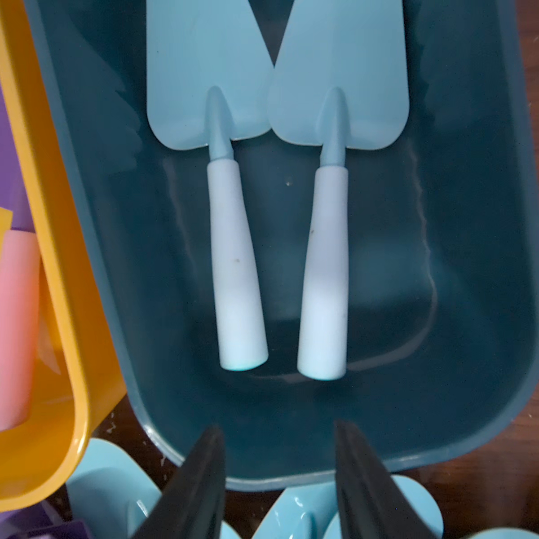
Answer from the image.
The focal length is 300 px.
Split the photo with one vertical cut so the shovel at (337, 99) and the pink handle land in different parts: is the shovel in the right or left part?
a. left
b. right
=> b.
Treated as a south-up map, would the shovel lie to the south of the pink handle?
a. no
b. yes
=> b.
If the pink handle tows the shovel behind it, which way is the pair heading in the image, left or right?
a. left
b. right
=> a.
